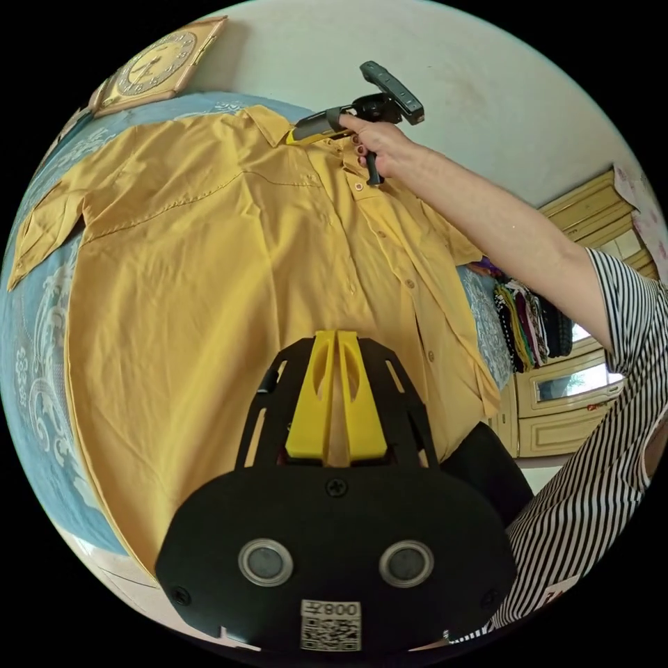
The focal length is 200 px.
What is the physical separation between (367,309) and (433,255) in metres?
0.26

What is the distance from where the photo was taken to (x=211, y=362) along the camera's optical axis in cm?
13.2

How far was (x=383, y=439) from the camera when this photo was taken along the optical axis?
65mm

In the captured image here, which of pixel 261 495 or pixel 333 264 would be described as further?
pixel 333 264

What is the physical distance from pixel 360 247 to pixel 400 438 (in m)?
0.28

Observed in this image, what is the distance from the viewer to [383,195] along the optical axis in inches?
12.08

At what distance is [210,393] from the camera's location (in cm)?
12.5

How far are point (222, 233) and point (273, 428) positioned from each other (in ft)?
0.63

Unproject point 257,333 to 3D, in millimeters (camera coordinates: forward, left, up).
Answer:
(157, 66, 5)

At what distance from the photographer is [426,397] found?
0.27 meters

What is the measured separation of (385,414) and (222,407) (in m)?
0.12

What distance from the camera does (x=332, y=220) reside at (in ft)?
0.87

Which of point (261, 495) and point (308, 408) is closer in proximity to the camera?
point (261, 495)

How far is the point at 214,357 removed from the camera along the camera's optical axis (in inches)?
5.28

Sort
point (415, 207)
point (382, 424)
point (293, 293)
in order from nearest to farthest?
point (382, 424) < point (293, 293) < point (415, 207)

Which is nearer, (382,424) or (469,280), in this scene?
(382,424)

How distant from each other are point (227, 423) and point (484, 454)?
1.548ft

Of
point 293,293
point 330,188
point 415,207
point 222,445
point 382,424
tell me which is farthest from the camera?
point 415,207

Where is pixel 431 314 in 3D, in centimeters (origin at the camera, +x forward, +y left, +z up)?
(33.1, -17.4, 4.7)

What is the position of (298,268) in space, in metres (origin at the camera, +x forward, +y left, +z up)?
(0.199, 0.041, 0.076)

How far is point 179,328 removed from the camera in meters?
0.13

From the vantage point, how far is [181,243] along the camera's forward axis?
138mm

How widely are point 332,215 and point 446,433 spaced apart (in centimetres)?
40.5
